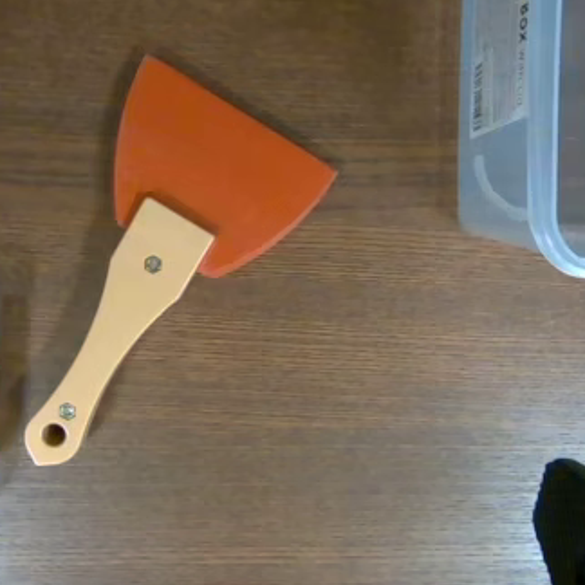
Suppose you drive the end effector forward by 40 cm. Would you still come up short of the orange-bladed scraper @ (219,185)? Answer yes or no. no
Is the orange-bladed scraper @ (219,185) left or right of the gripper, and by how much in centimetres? 1.9 cm to the left
